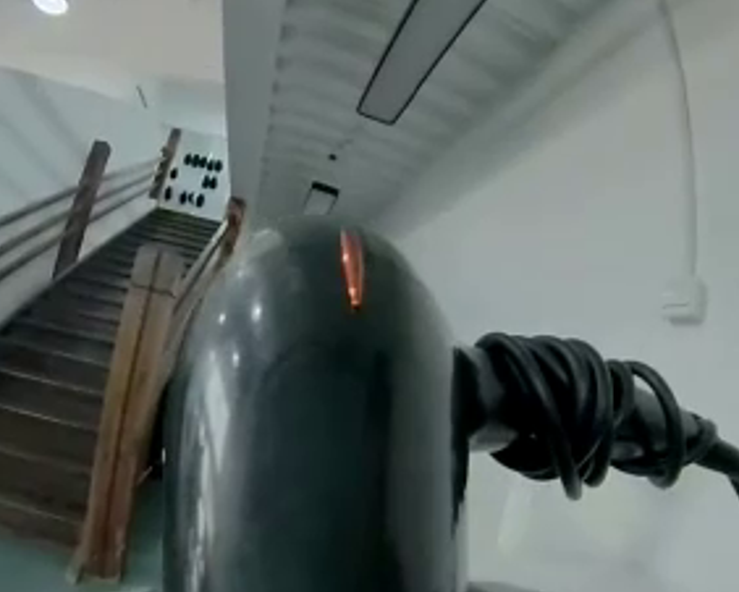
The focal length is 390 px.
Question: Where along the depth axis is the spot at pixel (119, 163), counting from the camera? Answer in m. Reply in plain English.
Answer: The estimated depth of the spot at pixel (119, 163) from the camera is 3.87 m.

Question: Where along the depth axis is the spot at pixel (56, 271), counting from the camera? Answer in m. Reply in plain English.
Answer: The estimated depth of the spot at pixel (56, 271) from the camera is 2.86 m.

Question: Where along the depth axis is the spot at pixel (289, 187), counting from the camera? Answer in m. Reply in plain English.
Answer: The estimated depth of the spot at pixel (289, 187) from the camera is 3.67 m.

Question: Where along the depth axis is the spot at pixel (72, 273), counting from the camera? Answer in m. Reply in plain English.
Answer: The estimated depth of the spot at pixel (72, 273) from the camera is 2.93 m.

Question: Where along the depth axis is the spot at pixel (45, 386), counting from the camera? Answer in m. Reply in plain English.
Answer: The estimated depth of the spot at pixel (45, 386) from the camera is 1.76 m.

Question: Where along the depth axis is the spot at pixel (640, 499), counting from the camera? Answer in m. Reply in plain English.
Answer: The estimated depth of the spot at pixel (640, 499) from the camera is 0.69 m.

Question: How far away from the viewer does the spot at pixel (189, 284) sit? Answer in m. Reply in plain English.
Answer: Looking through the camera, the spot at pixel (189, 284) is about 2.08 m away.

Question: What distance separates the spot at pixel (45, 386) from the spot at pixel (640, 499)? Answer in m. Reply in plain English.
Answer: Taking depth into account, the spot at pixel (45, 386) and the spot at pixel (640, 499) are 2.64 m apart.

